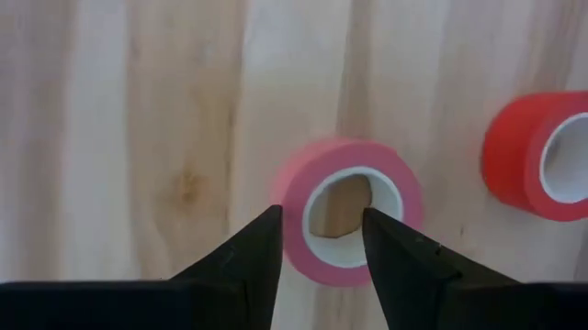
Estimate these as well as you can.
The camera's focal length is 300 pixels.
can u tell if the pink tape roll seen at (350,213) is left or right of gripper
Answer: right
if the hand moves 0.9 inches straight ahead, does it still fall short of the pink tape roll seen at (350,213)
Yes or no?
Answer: yes
